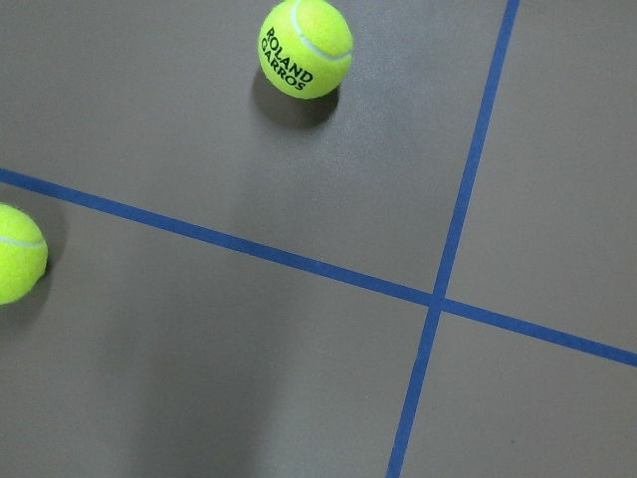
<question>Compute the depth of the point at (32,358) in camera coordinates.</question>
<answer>Around 33.1 cm.</answer>
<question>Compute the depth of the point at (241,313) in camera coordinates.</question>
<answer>Around 34.4 cm.</answer>
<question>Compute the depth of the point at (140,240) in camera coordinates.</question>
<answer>Around 34.5 cm.</answer>
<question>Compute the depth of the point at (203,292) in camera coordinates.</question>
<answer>Around 34.4 cm.</answer>
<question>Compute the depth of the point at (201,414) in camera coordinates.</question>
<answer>Around 33.4 cm.</answer>
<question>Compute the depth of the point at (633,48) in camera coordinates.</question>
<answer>Around 38.9 cm.</answer>
